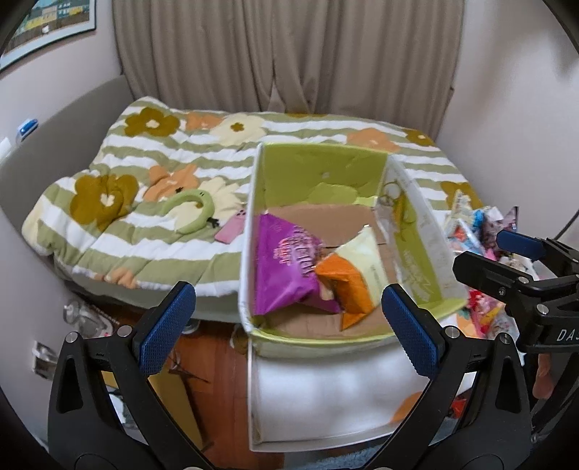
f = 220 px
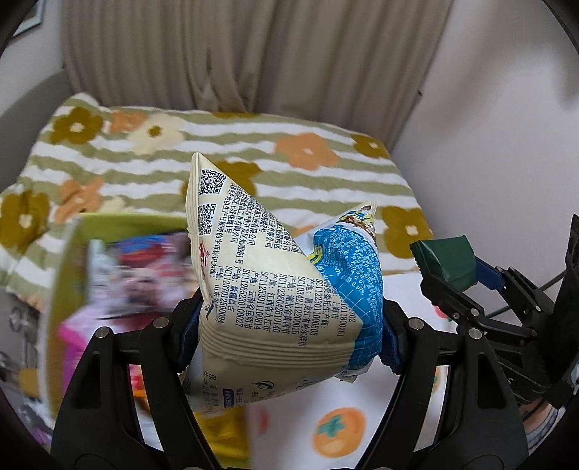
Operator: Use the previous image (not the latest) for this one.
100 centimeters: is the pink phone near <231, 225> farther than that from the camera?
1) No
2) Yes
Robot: 1
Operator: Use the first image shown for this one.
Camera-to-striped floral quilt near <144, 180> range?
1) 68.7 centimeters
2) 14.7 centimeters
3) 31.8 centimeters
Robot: 1
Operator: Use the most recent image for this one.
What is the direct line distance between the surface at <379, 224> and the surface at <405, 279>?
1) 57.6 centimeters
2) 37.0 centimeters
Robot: 2
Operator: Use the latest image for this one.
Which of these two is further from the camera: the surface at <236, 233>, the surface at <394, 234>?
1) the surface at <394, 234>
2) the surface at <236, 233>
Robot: 1
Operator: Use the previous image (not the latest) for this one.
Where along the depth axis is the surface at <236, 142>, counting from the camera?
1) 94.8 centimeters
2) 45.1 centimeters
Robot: 1
